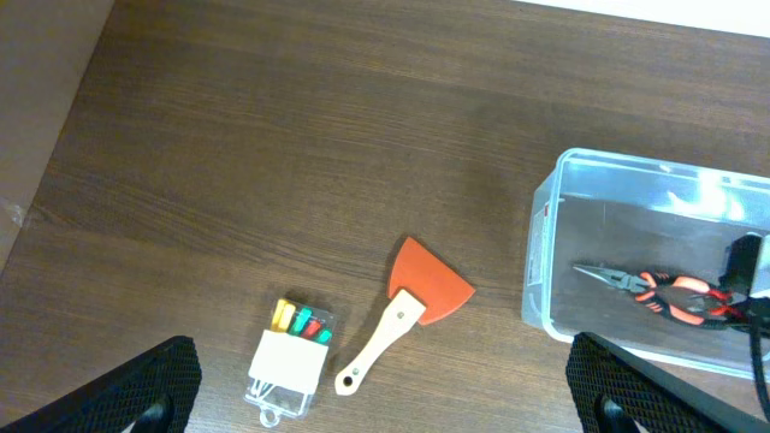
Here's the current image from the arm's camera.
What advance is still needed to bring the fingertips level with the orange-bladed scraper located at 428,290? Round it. Roughly 29 cm ahead of the tips.
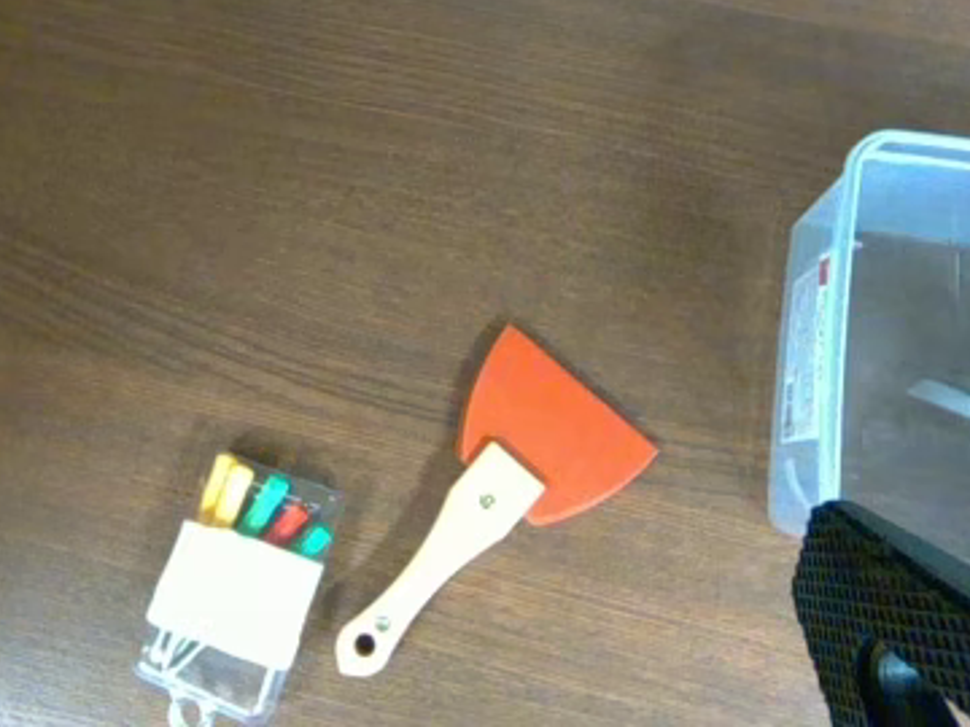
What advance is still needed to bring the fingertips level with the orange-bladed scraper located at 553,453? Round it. Roughly 27 cm ahead of the tips.
